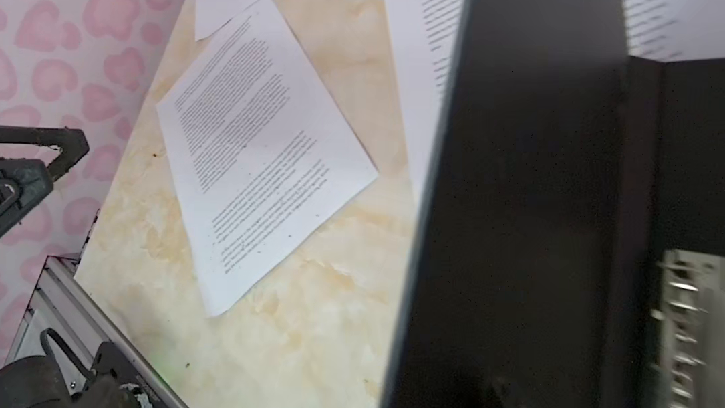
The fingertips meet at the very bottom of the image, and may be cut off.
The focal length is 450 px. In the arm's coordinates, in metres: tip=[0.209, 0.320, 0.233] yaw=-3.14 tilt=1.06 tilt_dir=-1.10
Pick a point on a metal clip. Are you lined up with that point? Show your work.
Metal clip: at (695, 371)
Going straight down, the gripper lands at: (539, 378)
Offset right in the picture: about 0.071 m
Offset up in the picture: about 0.004 m
Picture right, in the arm's axes = (cos(yaw), sin(yaw)) = (cos(-3.14), sin(-3.14)) = (-1.000, -0.002)
Picture up, in the arm's axes = (-sin(yaw), cos(yaw)) = (0.002, -1.000)
Move = offset right * picture right + offset up * picture up = 0.071 * (-1.000, -0.002) + 0.004 * (0.002, -1.000) = (-0.071, -0.004) m
Goal = tip + move = (0.209, 0.320) + (-0.071, -0.004) = (0.138, 0.316) m
Distance to move = sqrt((-0.071)^2 + (-0.004)^2) = 0.071 m
Lined up (within 0.02 m)? 0.071 >= 0.02, so no
